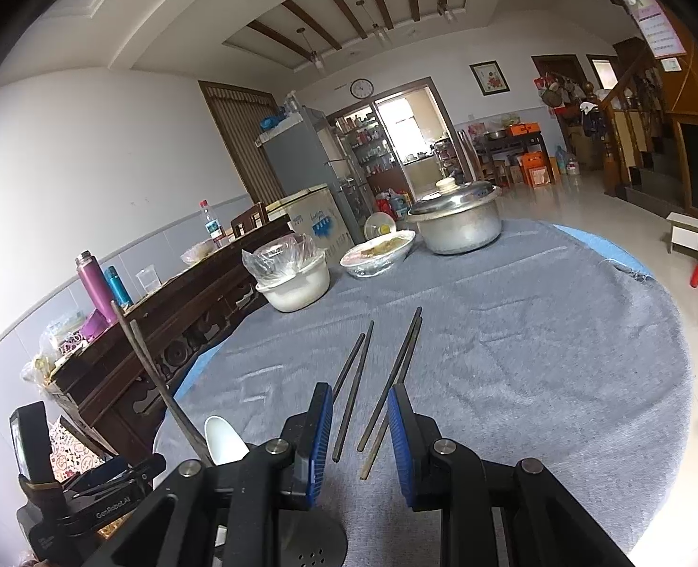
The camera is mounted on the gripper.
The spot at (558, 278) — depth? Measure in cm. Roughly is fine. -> 33 cm.
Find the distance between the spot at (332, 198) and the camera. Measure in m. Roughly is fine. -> 2.86 m.
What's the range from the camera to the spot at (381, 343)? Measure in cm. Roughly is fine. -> 39 cm.
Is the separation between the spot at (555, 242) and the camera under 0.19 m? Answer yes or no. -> No.
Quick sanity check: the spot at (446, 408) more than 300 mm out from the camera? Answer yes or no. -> No.
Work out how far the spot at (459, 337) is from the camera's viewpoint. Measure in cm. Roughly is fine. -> 33 cm.
